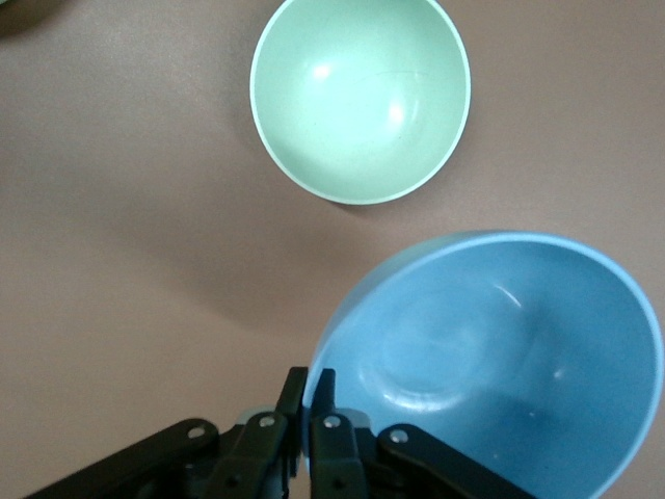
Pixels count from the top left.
[INFO] depth difference (the spot at pixel (138, 114) farther than the spot at pixel (403, 466)): 18.8 centimeters
[INFO] line length the spot at pixel (374, 206) to the spot at pixel (105, 274): 21.7 centimeters
[INFO] lens-to-spot at pixel (105, 274) distance: 31.2 centimeters
[INFO] the spot at pixel (374, 206) vs the spot at pixel (347, 34) nearer camera: the spot at pixel (347, 34)
[INFO] the spot at pixel (52, 172) depth from viewpoint: 29.4 centimeters
[INFO] the spot at pixel (397, 85) observed depth: 28.6 centimeters
[INFO] distance between the spot at pixel (347, 34) and the spot at pixel (397, 85): 4.8 centimeters
